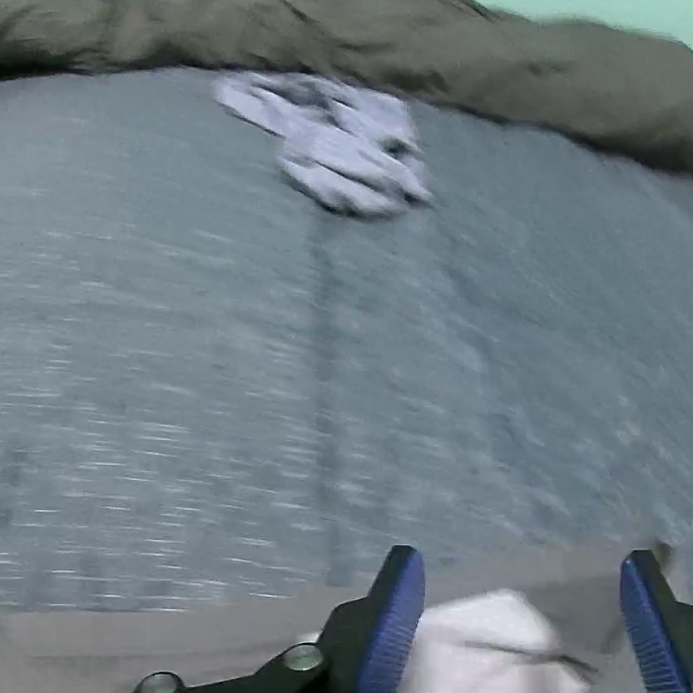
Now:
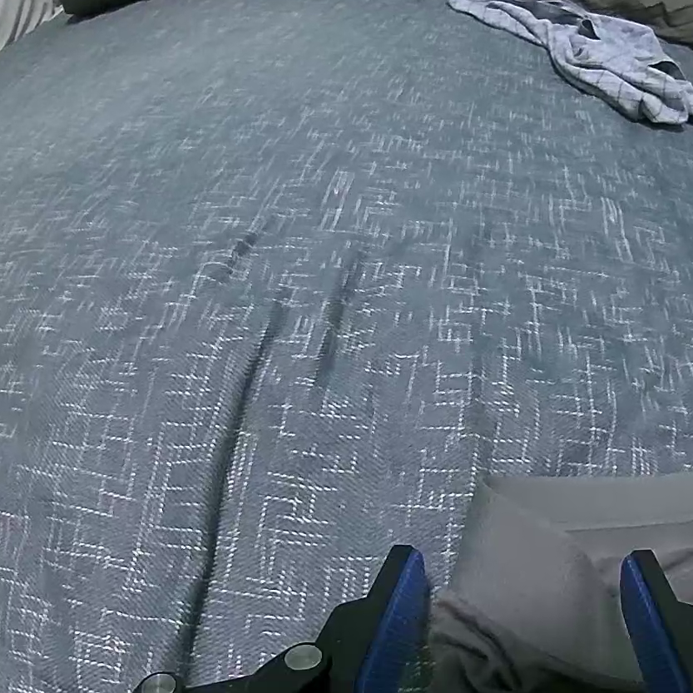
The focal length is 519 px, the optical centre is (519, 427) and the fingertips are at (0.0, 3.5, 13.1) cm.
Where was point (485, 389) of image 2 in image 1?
[89, 537]
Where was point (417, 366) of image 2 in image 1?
[50, 519]
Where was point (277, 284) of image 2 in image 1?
out of view
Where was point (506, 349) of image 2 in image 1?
[109, 499]
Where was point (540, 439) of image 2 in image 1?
[127, 578]
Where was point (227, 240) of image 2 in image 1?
out of view
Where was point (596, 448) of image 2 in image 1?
[175, 583]
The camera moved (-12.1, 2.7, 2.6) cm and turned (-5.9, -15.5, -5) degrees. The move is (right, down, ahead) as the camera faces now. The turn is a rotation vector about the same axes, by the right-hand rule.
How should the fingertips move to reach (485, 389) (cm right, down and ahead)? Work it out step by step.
In image 1: (89, 537)
Lens distortion: too large to triangulate
Estimated depth ≈ 17.9 cm
Right of the camera = (x - centre x) × depth / focal length = (485 - 519) × 17.9 / 519 = -1.2 cm
Down from the camera = (y - centre y) × depth / focal length = (389 - 427) × 17.9 / 519 = -1.3 cm
Offset = (right, down, depth) - fingertips = (-1.2, -1.3, 17.9) - (0.0, 3.5, 13.1) = (-1.2, -4.8, 4.8) cm
Would the fingertips close on that exact spot? no
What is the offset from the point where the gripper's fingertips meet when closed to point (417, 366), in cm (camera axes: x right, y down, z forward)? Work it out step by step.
In image 1: (50, 519)
Lens distortion: too large to triangulate
Estimated depth ≈ 17.7 cm
Right of the camera = (x - centre x) × depth / focal length = (417 - 519) × 17.7 / 519 = -3.5 cm
Down from the camera = (y - centre y) × depth / focal length = (366 - 427) × 17.7 / 519 = -2.1 cm
Offset = (right, down, depth) - fingertips = (-3.5, -2.1, 17.7) - (0.0, 3.5, 13.1) = (-3.5, -5.6, 4.6) cm
Would the fingertips close on that exact spot? no
